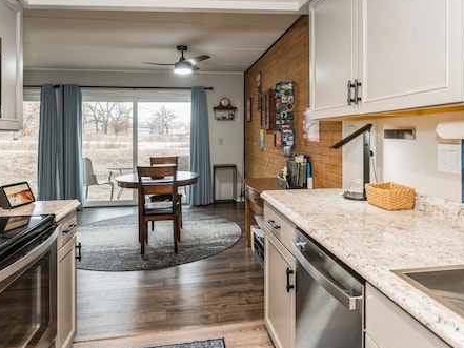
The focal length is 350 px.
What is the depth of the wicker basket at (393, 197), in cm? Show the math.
Edge pixels: (365, 195), (415, 195)
True size ≈ 24.7 cm
Apparent size = 415 - 365 = 50 px
Distance from the camera = focal length × true size / apparent size = 350 × 24.7 / 50 = 172.9 cm
